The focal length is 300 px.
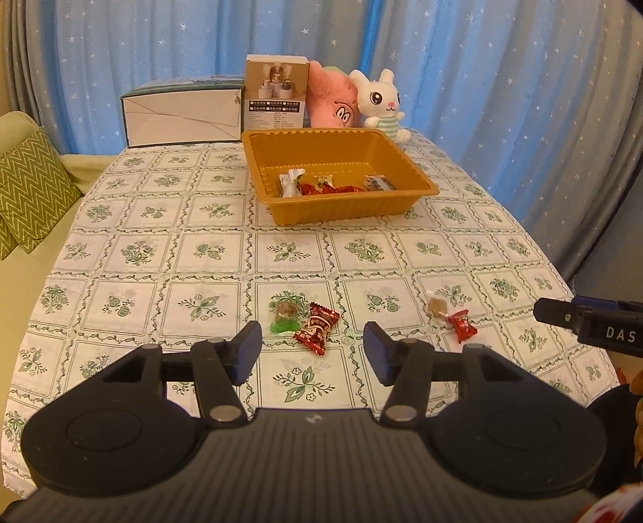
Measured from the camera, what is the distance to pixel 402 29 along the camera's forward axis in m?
0.635

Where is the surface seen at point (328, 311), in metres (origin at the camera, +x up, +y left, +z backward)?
(-0.060, -0.016, -0.310)

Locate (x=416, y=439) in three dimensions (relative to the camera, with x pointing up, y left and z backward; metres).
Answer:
(-0.038, -0.021, -0.050)

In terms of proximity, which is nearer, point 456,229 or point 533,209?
point 456,229

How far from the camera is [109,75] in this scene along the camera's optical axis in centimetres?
78.5

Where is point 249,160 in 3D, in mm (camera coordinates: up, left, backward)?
(136, 93, -415)

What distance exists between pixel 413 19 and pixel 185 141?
2.261ft

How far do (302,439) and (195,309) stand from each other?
0.279m

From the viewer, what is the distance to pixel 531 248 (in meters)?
0.456

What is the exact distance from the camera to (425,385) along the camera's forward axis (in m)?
0.071

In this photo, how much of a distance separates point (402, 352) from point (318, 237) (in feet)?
1.053

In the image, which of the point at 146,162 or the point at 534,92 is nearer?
the point at 146,162

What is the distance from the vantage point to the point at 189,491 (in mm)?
36

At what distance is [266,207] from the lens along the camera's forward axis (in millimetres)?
446

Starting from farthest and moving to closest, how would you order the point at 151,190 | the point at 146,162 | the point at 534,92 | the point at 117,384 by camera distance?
1. the point at 534,92
2. the point at 146,162
3. the point at 151,190
4. the point at 117,384

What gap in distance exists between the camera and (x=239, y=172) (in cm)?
51.0

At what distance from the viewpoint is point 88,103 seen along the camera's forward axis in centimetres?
85.0

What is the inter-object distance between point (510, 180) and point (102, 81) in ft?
5.376

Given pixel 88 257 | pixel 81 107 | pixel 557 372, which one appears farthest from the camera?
pixel 81 107

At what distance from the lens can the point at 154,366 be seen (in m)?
0.075

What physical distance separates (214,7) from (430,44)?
659 mm

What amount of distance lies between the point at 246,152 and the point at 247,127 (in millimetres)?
228

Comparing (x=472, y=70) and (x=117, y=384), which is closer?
(x=117, y=384)
